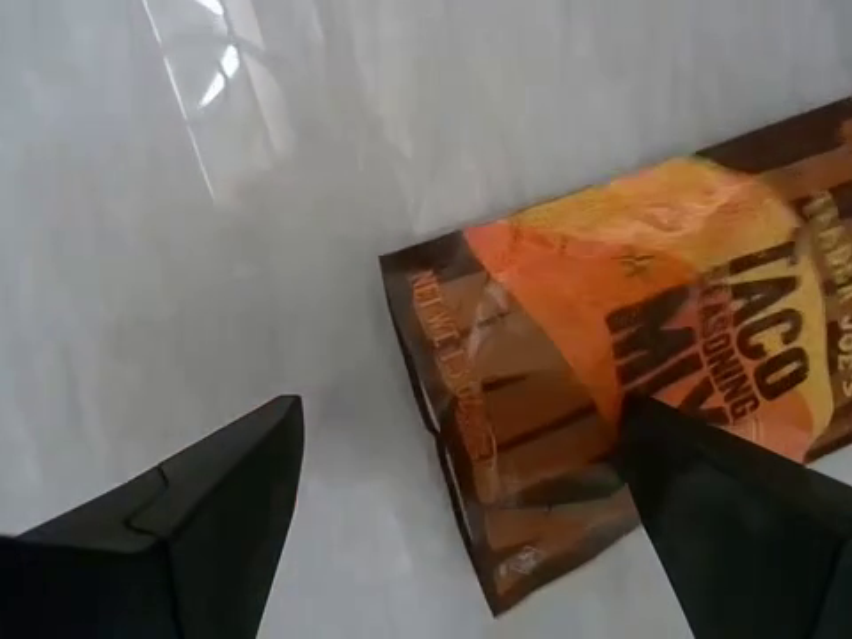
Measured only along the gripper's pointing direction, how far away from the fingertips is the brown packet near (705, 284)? About 1.3 centimetres.
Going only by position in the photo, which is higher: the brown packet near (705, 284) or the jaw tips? In the photo, the brown packet near (705, 284) appears higher than the jaw tips.
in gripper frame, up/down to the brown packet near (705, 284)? A correction of 2.4 centimetres up.
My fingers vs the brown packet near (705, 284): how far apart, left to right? 4.7 centimetres right, approximately.
